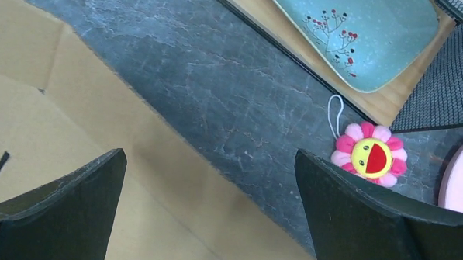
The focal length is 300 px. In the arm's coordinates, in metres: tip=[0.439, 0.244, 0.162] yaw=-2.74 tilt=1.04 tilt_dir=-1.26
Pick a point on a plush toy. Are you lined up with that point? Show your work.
Plush toy: at (368, 151)
Going straight down, the gripper lands at: (187, 162)
Gap right in the picture ≈ 0.177 m
Gap up in the picture ≈ 0.008 m
Picture right, in the arm's axes = (cos(yaw), sin(yaw)) = (cos(-2.74), sin(-2.74)) = (-0.920, -0.391)
Picture up, in the arm's axes = (-sin(yaw), cos(yaw)) = (0.391, -0.920)
Move = gap right · picture right + gap up · picture up = 0.177 · (-0.920, -0.391) + 0.008 · (0.391, -0.920) = (-0.160, -0.077) m
New position = tip + move = (0.439, 0.244) + (-0.160, -0.077) = (0.279, 0.167) m
Length of the move = √((-0.160)² + (-0.077)²) = 0.178 m
Lined up (within 0.02 m)? 0.178 ≥ 0.02, so no
